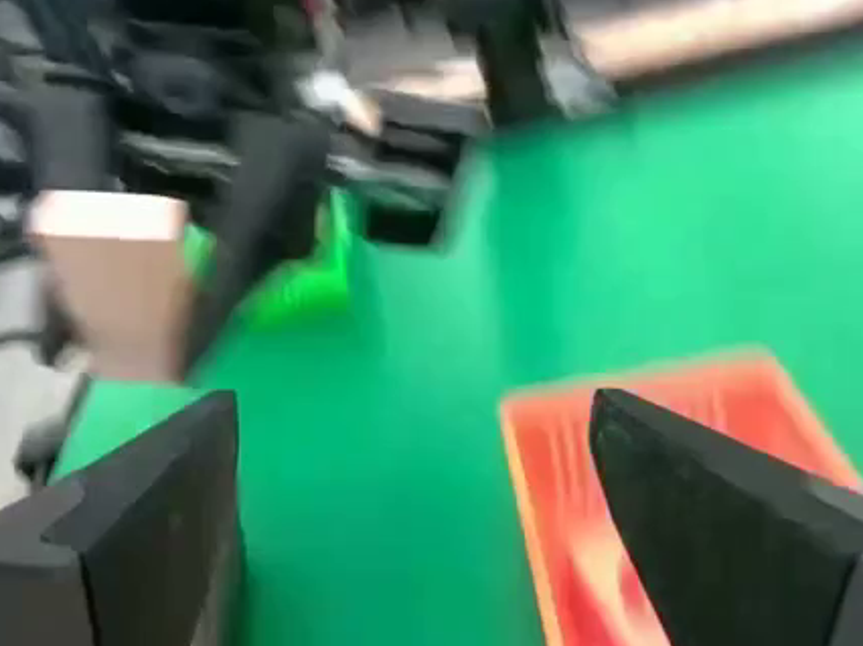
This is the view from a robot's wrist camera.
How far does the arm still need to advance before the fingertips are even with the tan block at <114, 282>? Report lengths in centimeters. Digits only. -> 5.1
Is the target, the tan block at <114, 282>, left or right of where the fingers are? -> left
